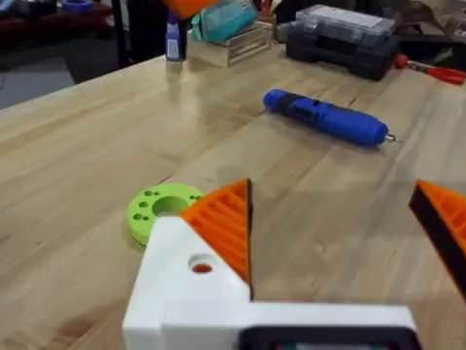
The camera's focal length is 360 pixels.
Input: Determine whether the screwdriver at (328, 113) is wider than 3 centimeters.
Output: Yes.
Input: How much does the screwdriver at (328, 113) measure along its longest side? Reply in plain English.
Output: around 22.3 centimeters
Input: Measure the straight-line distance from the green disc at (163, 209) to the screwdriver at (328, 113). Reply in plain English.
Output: Somewhere around 29.8 centimeters.
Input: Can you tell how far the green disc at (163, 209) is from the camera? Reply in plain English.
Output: About 40.2 centimeters from the camera.
